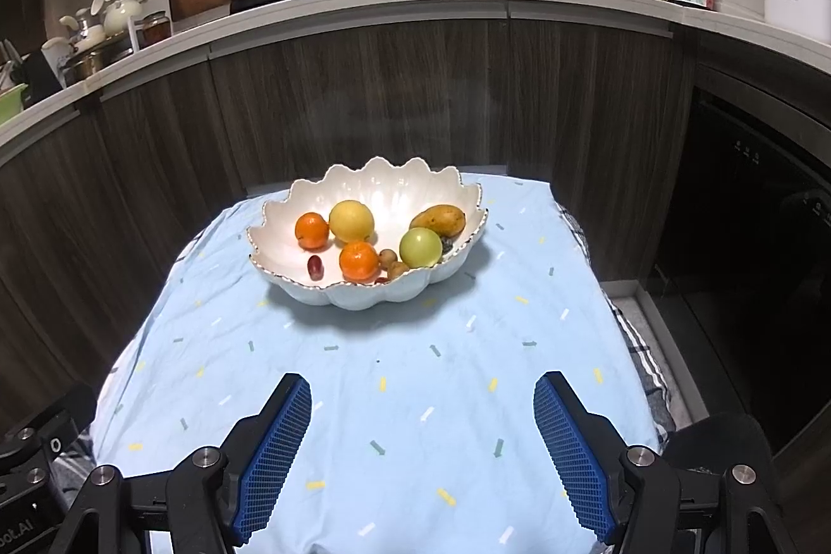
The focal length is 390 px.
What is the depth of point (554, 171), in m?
0.789
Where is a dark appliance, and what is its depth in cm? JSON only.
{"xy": [740, 253], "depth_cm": 55.4}
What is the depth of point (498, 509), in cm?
23.7
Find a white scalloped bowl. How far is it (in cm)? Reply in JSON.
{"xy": [396, 193], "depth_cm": 55.0}
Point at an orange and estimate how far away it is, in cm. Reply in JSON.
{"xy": [358, 259], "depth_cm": 42.7}
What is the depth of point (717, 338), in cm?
64.3
